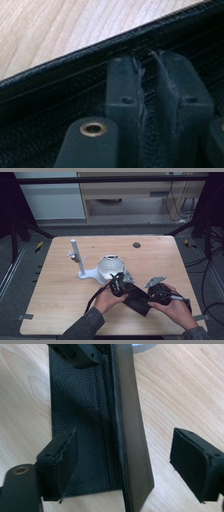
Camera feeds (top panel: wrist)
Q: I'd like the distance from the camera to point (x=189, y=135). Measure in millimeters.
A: 79 millimeters
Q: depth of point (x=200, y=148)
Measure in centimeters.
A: 7.8 centimeters
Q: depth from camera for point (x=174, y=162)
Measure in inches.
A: 3.2 inches
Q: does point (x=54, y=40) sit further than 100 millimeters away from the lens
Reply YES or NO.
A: YES
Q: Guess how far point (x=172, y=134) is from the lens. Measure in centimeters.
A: 8.1 centimeters
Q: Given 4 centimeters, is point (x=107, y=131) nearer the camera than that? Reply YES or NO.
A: NO
